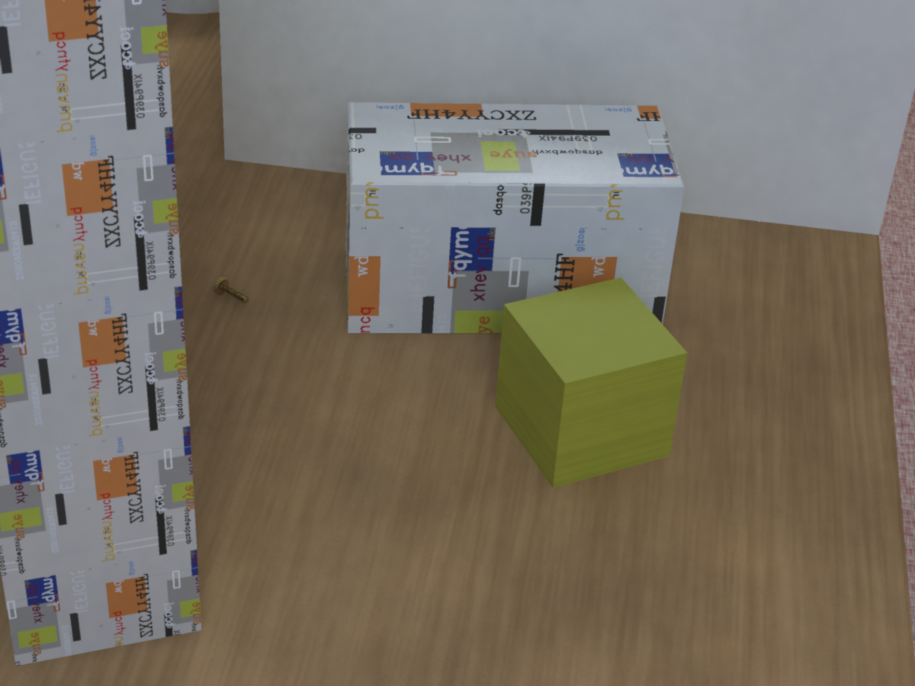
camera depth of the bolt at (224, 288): 699 millimeters
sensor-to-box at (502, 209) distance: 654 millimeters
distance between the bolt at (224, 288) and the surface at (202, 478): 111 millimeters
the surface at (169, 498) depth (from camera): 517 millimeters
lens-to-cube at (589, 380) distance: 595 millimeters
